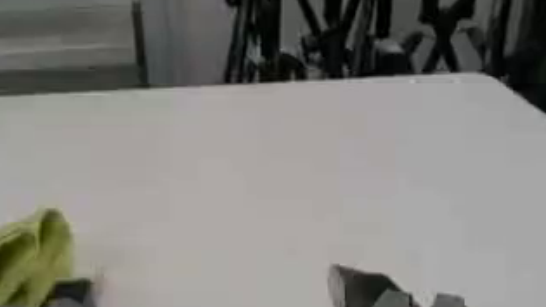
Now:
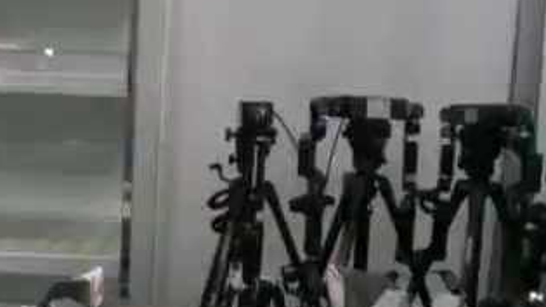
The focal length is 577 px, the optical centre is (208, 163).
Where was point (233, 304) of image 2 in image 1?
[254, 78]
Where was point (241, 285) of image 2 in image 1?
[261, 60]
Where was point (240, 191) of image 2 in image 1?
out of view
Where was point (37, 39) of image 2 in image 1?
out of view
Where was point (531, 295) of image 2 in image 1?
out of view
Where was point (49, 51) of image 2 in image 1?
out of view
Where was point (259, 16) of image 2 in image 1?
out of view
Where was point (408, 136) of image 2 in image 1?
out of view
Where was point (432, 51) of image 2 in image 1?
out of view
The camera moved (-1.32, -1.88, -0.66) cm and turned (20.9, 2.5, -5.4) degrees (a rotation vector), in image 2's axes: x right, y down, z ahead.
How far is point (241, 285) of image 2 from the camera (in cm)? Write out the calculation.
In image 1: (261, 60)
Lens distortion: small
Corrected for the turn = (261, 60) rotated by (-20.9, -2.5, 5.4) degrees = (235, 277)
Parallax in y = 277 - 285 = -8 px, too small to triangulate
Depth by eye ≈ 123.3 cm
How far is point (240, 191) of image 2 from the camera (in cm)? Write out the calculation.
In image 1: out of view, so can't triangulate
Depth by eye ≈ 125.6 cm
